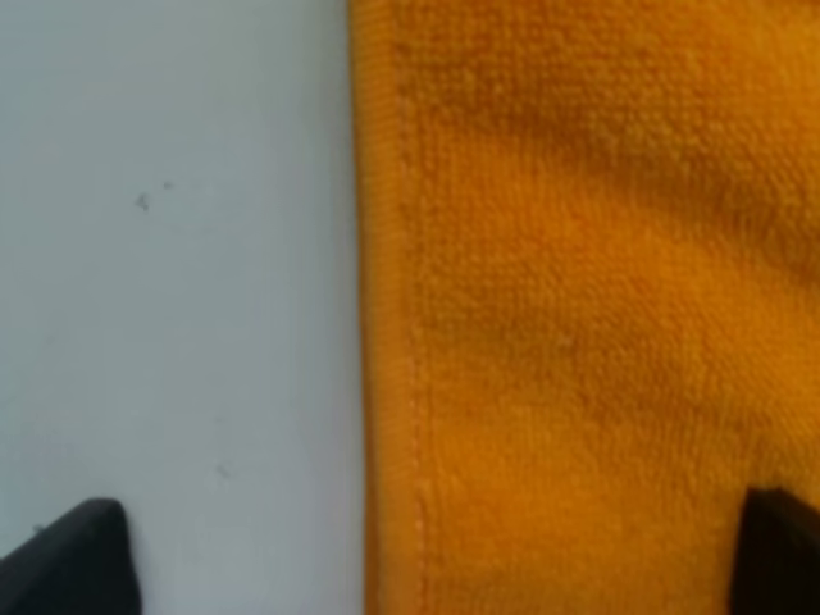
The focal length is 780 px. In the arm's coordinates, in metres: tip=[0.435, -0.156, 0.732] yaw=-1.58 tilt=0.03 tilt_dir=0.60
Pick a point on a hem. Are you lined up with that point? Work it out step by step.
Hem: at (386, 386)
Going straight down, the gripper lands at: (429, 503)
Gap right in the picture ≈ -0.007 m
Gap up in the picture ≈ 0.023 m
Picture right, in the arm's axes = (cos(yaw), sin(yaw)) = (cos(-1.58), sin(-1.58)) = (-0.009, -1.000)
Picture up, in the arm's axes = (-sin(yaw), cos(yaw)) = (1.000, -0.009)
Move = gap right · picture right + gap up · picture up = -0.007 · (-0.009, -1.000) + 0.023 · (1.000, -0.009) = (0.023, 0.007) m
Goal = tip + move = (0.435, -0.156) + (0.023, 0.007) = (0.458, -0.149) m
Length of the move = √(0.023² + 0.007²) = 0.024 m
Lined up (within 0.02 m)? 0.024 ≥ 0.02, so no
